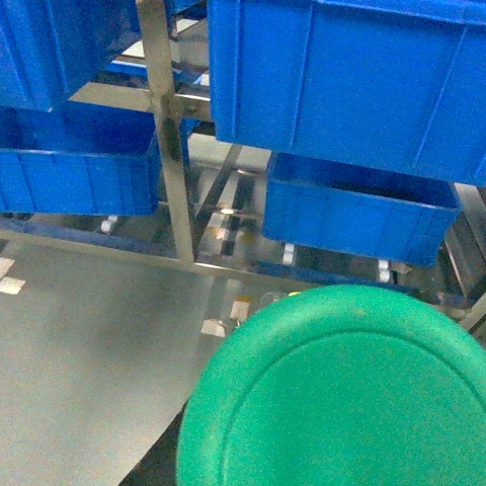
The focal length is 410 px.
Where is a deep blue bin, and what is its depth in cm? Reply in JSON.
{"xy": [326, 205], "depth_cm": 90.9}
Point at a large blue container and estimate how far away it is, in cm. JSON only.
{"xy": [418, 88], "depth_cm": 39.5}
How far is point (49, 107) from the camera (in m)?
0.497
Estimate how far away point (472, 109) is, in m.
0.401
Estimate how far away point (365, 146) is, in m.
0.448
